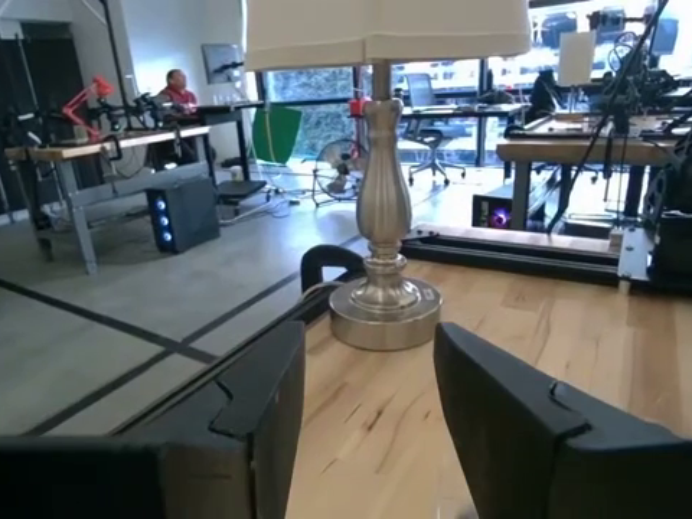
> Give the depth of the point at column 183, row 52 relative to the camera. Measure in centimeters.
Roughly 423.8cm.
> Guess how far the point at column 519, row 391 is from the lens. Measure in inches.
2.8in from the camera.
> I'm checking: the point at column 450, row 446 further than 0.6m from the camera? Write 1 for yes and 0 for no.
0
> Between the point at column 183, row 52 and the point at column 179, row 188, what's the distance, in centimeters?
I get 166.5cm.
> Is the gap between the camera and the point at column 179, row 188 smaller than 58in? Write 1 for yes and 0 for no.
0
